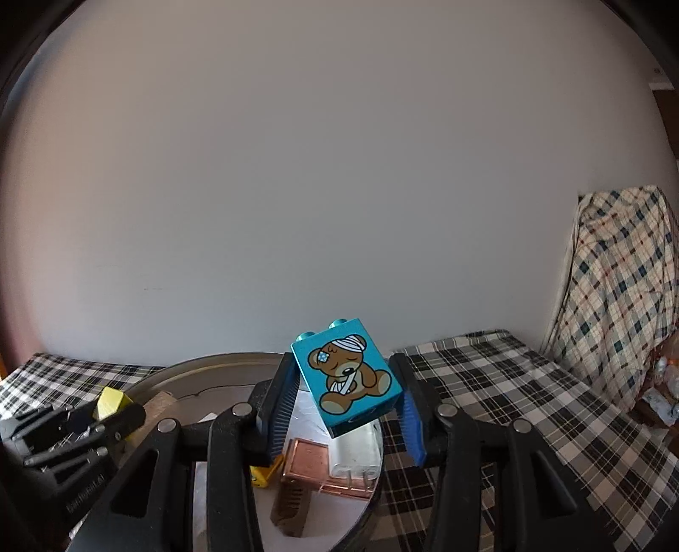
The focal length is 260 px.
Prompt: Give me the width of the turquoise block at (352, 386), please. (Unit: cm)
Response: approx. 3.0 centimetres

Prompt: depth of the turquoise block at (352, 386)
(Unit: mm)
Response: approx. 90 millimetres

